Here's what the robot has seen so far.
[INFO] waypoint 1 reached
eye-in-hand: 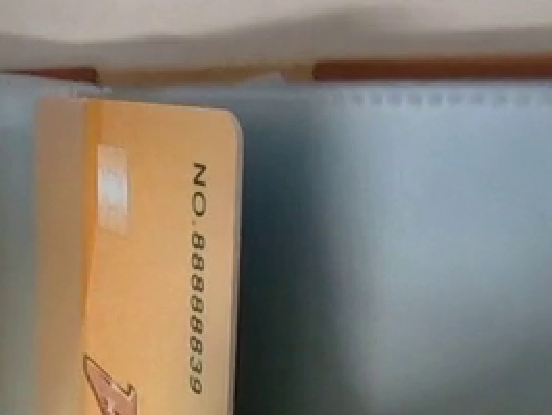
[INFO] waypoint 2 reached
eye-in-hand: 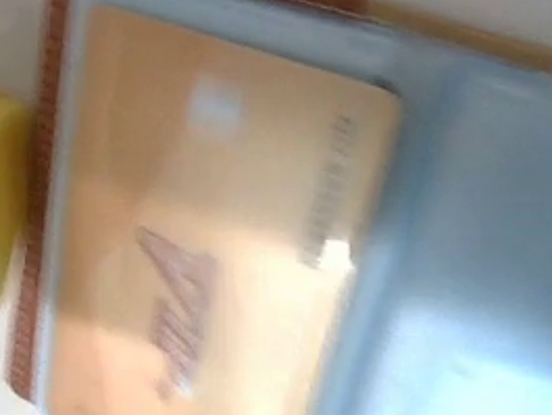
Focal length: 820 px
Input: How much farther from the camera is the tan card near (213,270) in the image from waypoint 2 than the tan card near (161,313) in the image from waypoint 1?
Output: 50mm.
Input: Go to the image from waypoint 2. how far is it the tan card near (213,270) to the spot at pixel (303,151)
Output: 28mm.
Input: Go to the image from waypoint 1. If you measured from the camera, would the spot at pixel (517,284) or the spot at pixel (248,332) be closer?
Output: The spot at pixel (517,284).
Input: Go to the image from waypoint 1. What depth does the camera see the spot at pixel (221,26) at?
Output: 108mm.
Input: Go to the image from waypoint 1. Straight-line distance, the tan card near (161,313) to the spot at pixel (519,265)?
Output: 39mm.
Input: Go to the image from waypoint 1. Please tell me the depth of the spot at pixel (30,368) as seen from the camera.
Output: 122mm.
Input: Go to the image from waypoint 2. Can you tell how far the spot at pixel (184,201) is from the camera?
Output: 142mm.
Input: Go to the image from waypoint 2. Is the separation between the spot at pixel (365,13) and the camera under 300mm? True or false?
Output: True.
